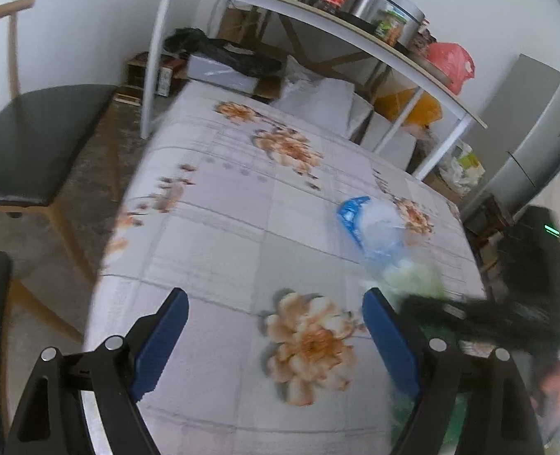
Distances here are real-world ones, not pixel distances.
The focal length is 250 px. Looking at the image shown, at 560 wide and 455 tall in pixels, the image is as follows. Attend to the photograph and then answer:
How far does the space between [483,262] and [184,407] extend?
207.8cm

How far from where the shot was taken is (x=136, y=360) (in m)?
0.062

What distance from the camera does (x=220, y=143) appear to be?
0.345 m

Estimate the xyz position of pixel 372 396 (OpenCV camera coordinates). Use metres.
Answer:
(0.091, 0.163, 0.194)

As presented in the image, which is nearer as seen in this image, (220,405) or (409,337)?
(409,337)

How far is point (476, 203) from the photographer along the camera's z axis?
1.450 meters

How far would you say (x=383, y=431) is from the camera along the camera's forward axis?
170 millimetres

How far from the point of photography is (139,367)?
0.061 m

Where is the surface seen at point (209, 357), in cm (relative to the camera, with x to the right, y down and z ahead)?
(-5.3, 9.9, 17.0)

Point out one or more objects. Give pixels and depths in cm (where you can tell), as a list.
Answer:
- white shelf table (313, 20): 52.9 cm
- dark-seated wooden chair (20, 147)

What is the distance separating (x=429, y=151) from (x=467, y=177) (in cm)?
37.8

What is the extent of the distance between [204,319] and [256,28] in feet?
5.988

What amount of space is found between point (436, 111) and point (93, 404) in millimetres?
2067

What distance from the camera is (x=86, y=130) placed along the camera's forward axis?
1.141 ft

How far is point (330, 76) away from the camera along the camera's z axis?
1.298m

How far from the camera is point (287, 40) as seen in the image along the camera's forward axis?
1391 millimetres

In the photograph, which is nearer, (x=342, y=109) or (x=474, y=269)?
(x=474, y=269)

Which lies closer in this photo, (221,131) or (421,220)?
(221,131)
